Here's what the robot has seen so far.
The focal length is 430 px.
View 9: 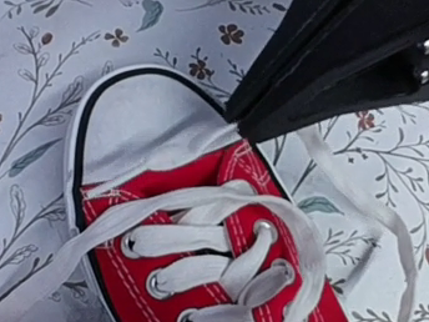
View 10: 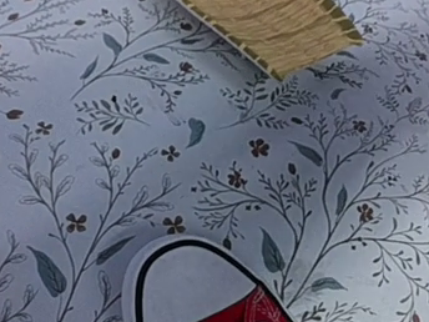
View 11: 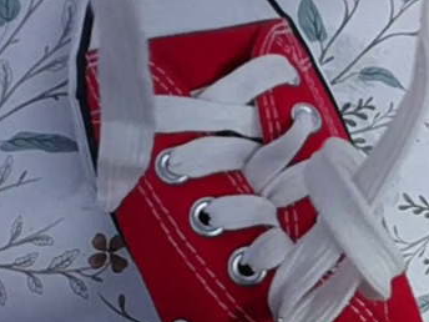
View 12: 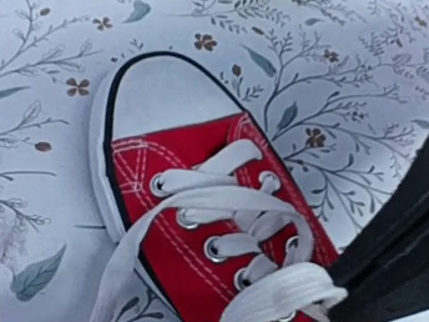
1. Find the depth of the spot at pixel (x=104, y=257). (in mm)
184 millimetres
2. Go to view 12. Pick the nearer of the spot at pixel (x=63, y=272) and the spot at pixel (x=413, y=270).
the spot at pixel (x=413, y=270)
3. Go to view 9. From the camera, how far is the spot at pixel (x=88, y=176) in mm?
146 millimetres
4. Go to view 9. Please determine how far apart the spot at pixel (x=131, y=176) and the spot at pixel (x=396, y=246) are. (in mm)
149 millimetres
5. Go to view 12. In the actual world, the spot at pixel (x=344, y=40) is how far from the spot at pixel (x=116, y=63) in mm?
195 millimetres
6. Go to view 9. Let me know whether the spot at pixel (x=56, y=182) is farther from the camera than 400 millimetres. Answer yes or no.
no
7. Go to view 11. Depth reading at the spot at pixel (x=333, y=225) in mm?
84 millimetres
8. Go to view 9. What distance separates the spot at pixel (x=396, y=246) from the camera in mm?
212 millimetres
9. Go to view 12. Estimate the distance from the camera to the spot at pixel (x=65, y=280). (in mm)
173 millimetres
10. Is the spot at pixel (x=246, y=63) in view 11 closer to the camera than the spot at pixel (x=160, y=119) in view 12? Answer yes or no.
yes
